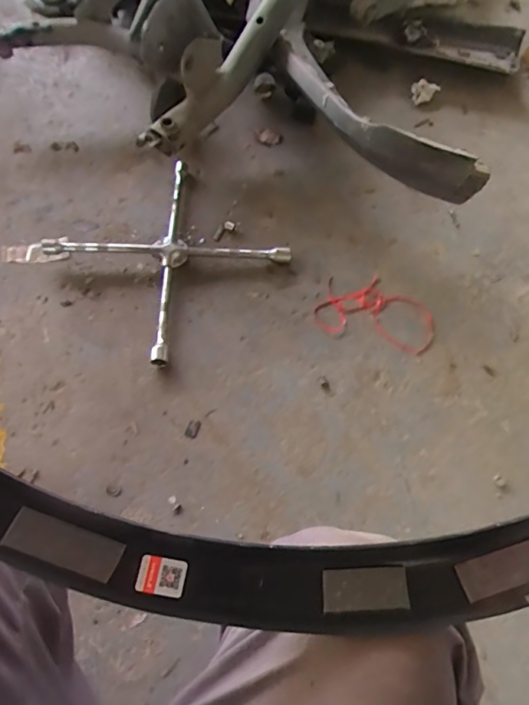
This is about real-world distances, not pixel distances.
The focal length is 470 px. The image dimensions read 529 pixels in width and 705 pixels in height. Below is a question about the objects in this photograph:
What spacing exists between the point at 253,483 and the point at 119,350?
0.32 m

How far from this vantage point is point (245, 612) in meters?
0.28

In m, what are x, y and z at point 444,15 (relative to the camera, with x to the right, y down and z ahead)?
(0.458, -0.859, 1.199)

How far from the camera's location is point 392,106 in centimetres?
111.4

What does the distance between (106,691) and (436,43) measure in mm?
1482

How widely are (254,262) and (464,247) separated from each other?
41.4 centimetres

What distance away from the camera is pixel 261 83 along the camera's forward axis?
3.450ft

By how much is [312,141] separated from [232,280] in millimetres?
414

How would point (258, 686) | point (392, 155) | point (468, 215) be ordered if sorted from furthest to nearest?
point (468, 215), point (392, 155), point (258, 686)

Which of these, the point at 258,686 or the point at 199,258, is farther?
the point at 199,258

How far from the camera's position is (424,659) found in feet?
0.94

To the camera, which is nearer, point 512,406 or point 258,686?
point 258,686

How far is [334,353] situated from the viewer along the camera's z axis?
2.682 ft

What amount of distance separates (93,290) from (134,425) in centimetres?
27.0

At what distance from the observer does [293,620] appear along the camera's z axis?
11.24 inches

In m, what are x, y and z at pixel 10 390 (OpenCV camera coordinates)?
(-0.408, 0.061, 0.755)

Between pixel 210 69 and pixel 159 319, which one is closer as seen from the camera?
pixel 159 319

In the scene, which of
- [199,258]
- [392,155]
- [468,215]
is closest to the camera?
[392,155]

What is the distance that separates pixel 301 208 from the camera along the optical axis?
95.4cm

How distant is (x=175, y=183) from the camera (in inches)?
35.80

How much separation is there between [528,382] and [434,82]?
0.76 metres

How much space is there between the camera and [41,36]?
37.71 inches

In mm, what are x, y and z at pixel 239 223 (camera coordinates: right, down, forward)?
(-49, -251, 916)
